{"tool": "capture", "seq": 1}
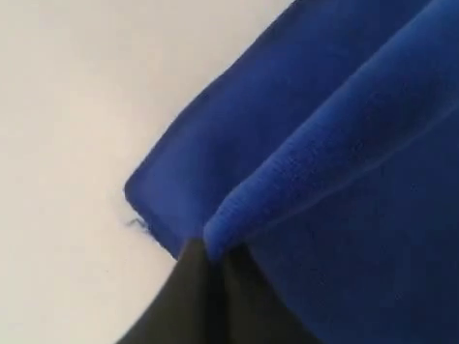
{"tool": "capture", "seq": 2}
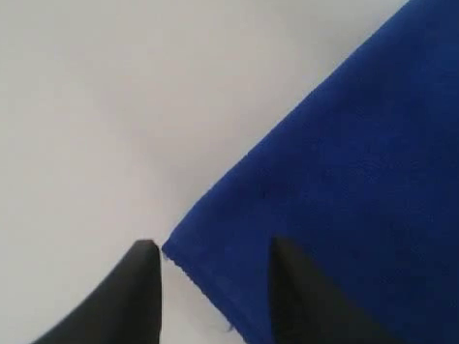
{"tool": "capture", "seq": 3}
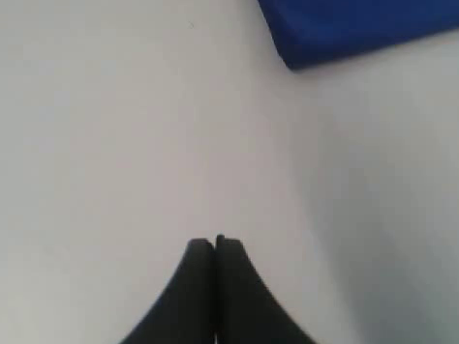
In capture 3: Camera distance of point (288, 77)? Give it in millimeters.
400 millimetres
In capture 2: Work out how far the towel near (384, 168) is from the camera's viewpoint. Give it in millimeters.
199 millimetres
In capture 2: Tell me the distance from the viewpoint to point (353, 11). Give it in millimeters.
239 millimetres
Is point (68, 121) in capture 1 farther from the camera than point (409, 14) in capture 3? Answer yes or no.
no
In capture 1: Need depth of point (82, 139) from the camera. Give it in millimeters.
258 millimetres
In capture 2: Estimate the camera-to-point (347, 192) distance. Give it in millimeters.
199 millimetres
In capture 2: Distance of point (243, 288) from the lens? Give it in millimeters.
197 millimetres
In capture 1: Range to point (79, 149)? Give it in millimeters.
257 millimetres
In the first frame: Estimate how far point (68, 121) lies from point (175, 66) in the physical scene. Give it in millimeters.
67 millimetres
